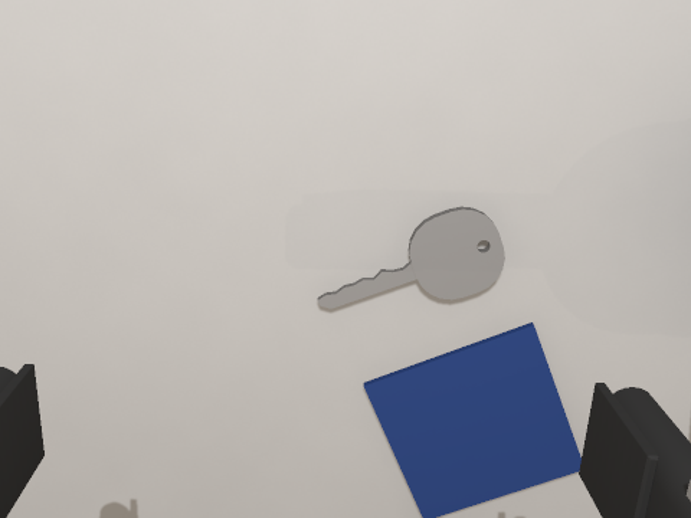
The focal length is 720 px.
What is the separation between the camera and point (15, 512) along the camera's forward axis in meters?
0.254

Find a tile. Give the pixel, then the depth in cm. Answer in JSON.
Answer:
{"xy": [475, 422], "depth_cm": 24.2}

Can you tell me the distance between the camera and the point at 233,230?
22.1cm

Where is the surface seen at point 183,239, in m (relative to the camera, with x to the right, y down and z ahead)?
(-0.051, -0.006, 0.221)

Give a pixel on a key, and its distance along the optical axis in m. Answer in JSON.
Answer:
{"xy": [438, 259], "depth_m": 0.222}

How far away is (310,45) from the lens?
0.668 feet

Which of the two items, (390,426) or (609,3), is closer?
(609,3)

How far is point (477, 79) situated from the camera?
0.682ft

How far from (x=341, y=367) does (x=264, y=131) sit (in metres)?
0.081

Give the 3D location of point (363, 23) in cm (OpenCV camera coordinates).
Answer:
(0.5, -6.6, 20.2)

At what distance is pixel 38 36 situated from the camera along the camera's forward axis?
0.658 feet

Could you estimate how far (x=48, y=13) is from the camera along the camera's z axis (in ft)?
0.652

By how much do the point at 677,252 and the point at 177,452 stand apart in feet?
0.577

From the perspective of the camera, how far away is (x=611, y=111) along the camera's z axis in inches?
8.34

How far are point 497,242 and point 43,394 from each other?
15.8 cm

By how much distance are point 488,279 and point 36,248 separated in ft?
0.466

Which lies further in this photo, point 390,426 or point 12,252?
point 390,426

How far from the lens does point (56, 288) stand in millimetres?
226
